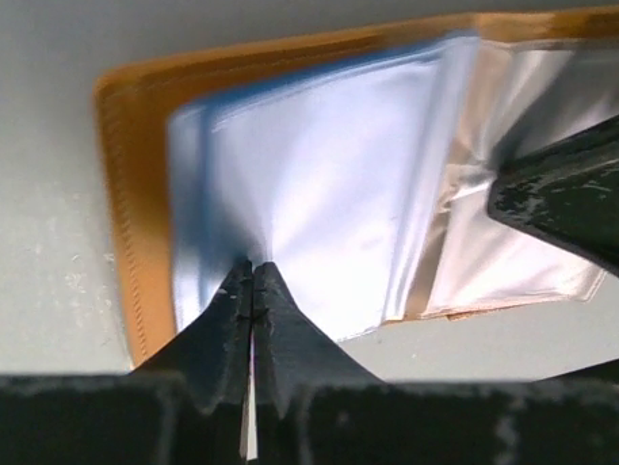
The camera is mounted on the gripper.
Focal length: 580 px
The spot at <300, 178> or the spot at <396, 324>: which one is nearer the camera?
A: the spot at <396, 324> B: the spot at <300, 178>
B

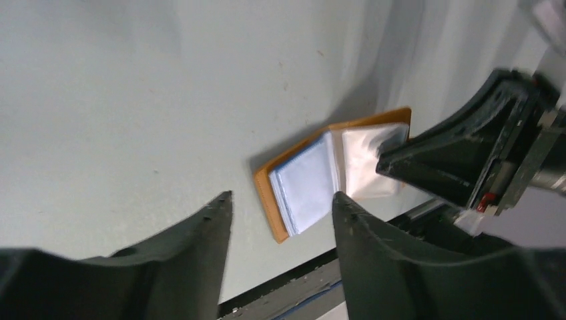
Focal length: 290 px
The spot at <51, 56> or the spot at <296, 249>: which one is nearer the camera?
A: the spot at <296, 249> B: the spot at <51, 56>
B

